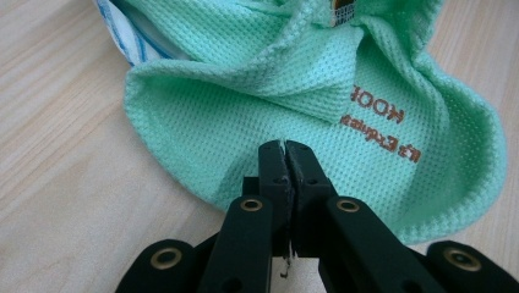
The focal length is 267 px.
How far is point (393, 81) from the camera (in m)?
0.13
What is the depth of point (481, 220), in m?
0.12
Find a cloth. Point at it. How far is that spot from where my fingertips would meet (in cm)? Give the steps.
Where the fingertips would meet: at (282, 164), depth ≈ 11.4 cm
Cloth: at (257, 92), depth ≈ 9.3 cm
Forward = object depth - fingertip depth = 9.3 - 11.4 = -2.1 cm
Right of the fingertips ≈ -1.0 cm
Down from the fingertips ≈ -2.7 cm
Straight-line distance = √(forward² + right² + down²) = √((-2.1)² + (-1.0)² + (-2.7)²) = 3.6 cm
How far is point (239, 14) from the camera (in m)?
0.10
